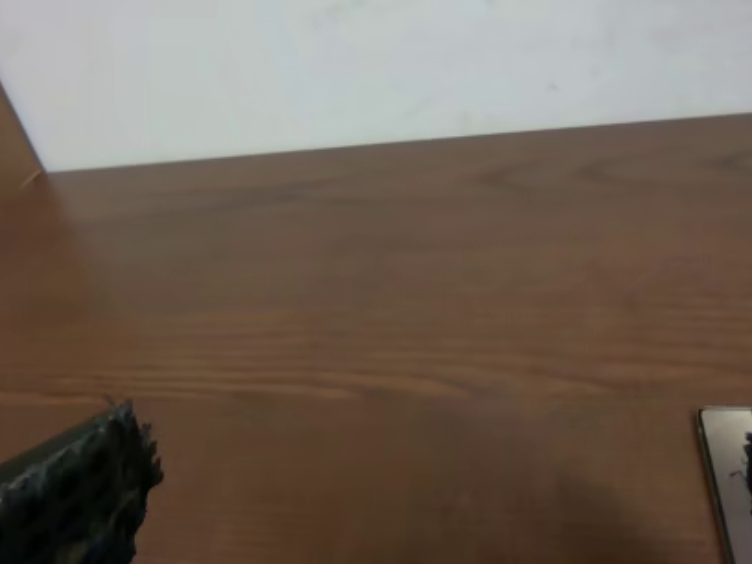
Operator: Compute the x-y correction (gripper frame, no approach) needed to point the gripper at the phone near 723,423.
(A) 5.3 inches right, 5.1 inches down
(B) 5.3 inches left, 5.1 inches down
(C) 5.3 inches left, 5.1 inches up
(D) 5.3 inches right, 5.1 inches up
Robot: A
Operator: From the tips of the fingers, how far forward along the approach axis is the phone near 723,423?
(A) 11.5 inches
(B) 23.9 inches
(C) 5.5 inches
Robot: C
